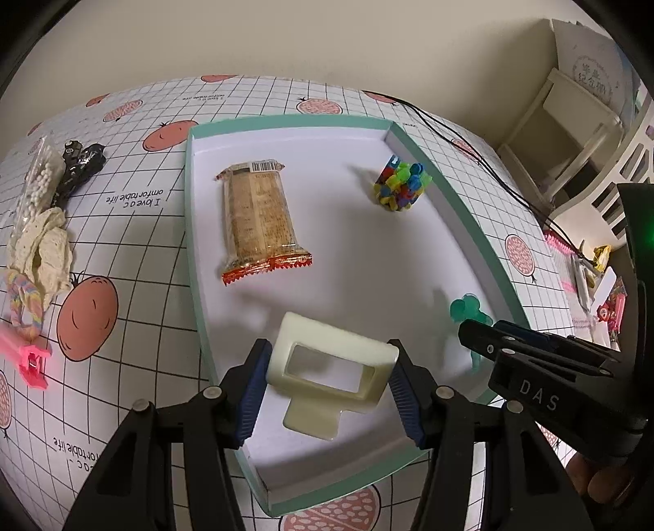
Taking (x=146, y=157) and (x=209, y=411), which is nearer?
(x=209, y=411)

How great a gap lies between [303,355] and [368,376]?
2.12 inches

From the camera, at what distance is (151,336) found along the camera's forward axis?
5.02 inches

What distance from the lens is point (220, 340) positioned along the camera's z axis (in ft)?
0.444

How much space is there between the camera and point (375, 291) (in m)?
0.173

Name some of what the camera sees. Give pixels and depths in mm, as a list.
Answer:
- cream clip (327, 368): 144 mm

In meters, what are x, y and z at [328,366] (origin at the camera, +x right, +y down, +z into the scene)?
(0.001, 0.051, 0.144)

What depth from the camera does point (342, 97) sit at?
12.64 inches

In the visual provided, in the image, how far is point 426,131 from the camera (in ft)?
1.078

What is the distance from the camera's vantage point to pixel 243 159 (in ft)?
0.668

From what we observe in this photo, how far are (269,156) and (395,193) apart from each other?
0.121 metres

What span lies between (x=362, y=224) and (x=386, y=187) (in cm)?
3.8

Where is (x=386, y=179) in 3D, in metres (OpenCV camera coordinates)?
(0.051, -0.087, 0.198)

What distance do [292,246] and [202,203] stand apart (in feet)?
0.293

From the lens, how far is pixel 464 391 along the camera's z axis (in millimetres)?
153

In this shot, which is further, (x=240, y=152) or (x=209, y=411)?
(x=240, y=152)

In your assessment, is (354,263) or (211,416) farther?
(354,263)

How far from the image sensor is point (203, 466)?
0.044 m
